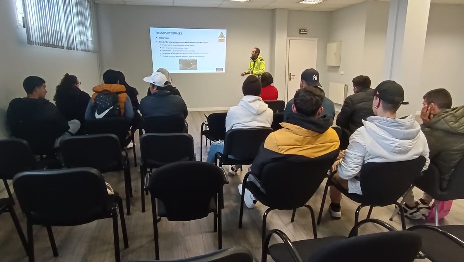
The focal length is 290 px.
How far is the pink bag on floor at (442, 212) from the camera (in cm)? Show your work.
Endpoints: (425, 219), (452, 201)
Physical span ≈ 29.2 cm
Span in pixels = √((452 − 425)² + (219 − 201)²) = 32 px
Depth = focal length × physical span / span in pixels = 290 × 29.2 / 32 = 264.6 cm
